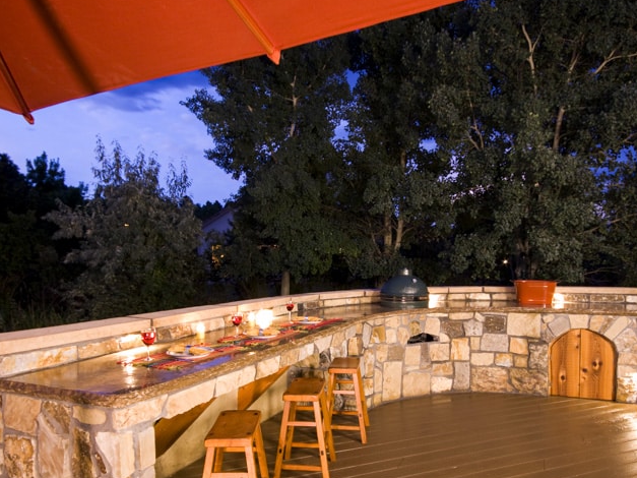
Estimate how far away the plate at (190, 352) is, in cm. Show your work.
Edges: (166, 353), (214, 350)
Physical size ≈ 26.5 cm
Size in the image = sqrt((214 - 166)^2 + (353 - 350)^2) = 48 px
Focal length ≈ 540 px
Depth = focal length * physical size / size in the image = 540 * 26.5 / 48 = 298.1 cm
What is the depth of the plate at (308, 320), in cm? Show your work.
Edges: (293, 319), (323, 320)
Physical size ≈ 24.0 cm
Size in the image = sqrt((323 - 293)^2 + (320 - 319)^2) = 30 px
Depth = focal length * physical size / size in the image = 540 * 24.0 / 30 = 432.0 cm
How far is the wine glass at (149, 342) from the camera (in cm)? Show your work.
Edges: (145, 330), (150, 361)
Physical size ≈ 16.0 cm
Size in the image = sqrt((150 - 145)^2 + (361 - 330)^2) = 31 px
Depth = focal length * physical size / size in the image = 540 * 16.0 / 31 = 278.7 cm
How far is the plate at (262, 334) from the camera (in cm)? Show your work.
Edges: (250, 337), (280, 331)
Physical size ≈ 21.0 cm
Size in the image = sqrt((280 - 250)^2 + (337 - 331)^2) = 31 px
Depth = focal length * physical size / size in the image = 540 * 21.0 / 31 = 365.8 cm
